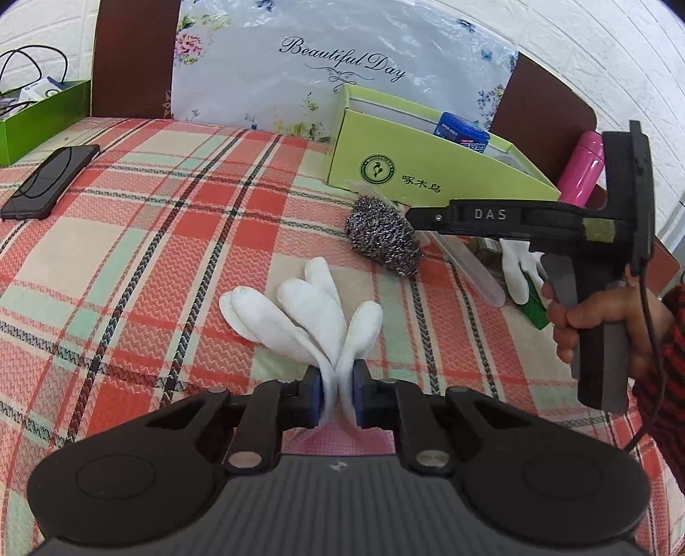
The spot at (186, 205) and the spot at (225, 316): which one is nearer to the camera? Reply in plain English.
Between the spot at (186, 205) and the spot at (225, 316), the one closer to the camera is the spot at (225, 316).
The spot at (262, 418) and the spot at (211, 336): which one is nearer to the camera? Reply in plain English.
Between the spot at (262, 418) and the spot at (211, 336), the one closer to the camera is the spot at (262, 418).
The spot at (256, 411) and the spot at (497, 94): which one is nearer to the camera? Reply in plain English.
Between the spot at (256, 411) and the spot at (497, 94), the one closer to the camera is the spot at (256, 411).
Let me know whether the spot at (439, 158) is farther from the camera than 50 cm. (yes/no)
No.
